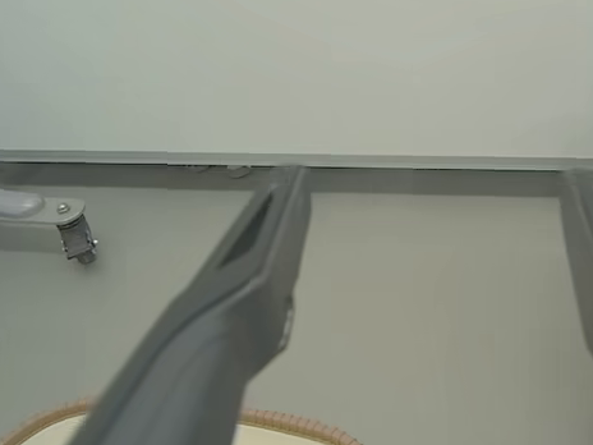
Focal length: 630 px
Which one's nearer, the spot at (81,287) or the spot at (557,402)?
The spot at (557,402) is nearer the lens.
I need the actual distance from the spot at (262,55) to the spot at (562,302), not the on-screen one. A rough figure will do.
It's about 47 cm.
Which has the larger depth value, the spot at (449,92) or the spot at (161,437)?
The spot at (449,92), by depth.
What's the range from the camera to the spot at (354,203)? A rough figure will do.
90 cm.
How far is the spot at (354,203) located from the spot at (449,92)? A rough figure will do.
That's roughly 22 cm.
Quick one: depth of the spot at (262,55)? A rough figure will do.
79 cm or so.
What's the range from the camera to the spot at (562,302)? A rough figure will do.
Depth: 69 cm.
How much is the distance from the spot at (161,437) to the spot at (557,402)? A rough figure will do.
Close to 61 cm.
